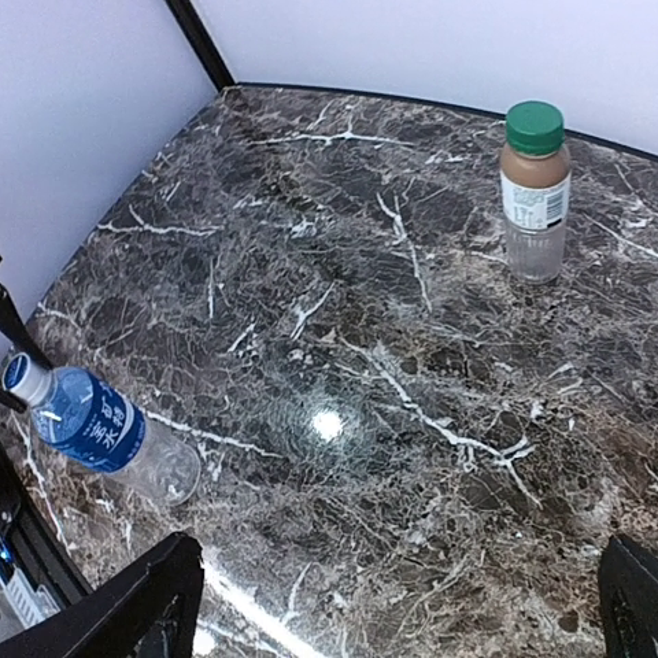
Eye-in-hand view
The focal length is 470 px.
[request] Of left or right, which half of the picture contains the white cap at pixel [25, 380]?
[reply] left
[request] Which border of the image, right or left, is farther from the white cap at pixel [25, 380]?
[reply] right
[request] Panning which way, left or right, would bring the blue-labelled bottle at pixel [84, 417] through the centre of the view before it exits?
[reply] left
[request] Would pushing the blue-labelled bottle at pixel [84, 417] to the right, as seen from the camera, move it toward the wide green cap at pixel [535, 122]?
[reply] yes
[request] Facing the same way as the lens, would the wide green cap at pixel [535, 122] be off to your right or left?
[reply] right
